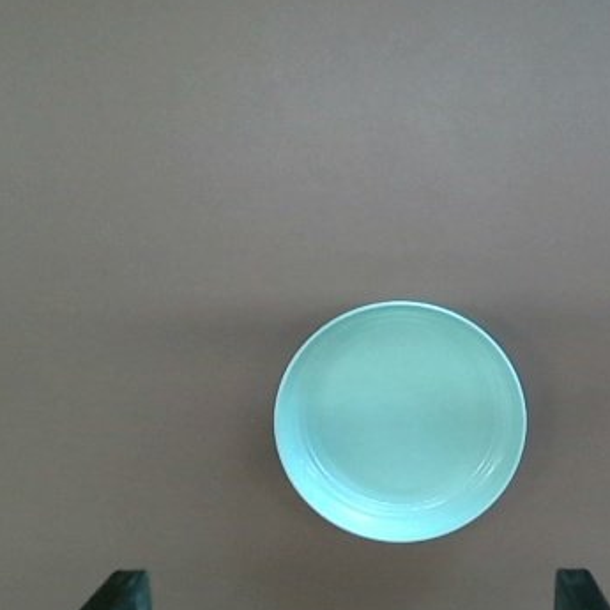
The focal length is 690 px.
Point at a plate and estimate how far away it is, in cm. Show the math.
Position in the image: (398, 405)
Endpoints: (313, 508), (487, 334)
Apparent size = sqrt((487 - 313)^2 + (508 - 334)^2) = 246 px
Real size: about 19.7 cm
Depth = focal length * real size / apparent size = 690 * 19.7 / 246 = 55.3 cm
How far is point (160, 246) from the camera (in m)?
0.54
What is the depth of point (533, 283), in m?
0.54
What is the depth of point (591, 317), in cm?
54.8
